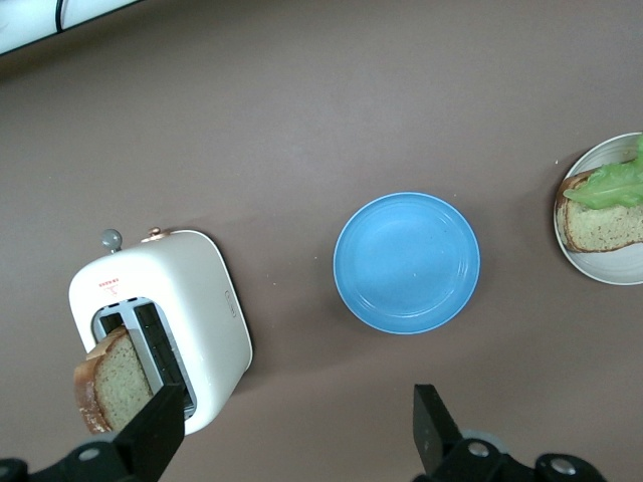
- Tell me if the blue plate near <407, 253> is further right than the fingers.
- Yes
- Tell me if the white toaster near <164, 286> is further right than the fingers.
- No
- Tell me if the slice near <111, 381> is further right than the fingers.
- No
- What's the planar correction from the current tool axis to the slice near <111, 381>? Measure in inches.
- Left: 8.0 in and down: 3.7 in
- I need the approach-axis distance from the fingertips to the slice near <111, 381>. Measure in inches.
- About 8.5 in
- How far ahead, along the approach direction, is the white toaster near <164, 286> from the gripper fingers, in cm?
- About 25.2 cm
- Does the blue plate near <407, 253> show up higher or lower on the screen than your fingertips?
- Higher
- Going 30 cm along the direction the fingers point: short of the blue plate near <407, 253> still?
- Yes
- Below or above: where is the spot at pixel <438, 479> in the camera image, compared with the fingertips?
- Below
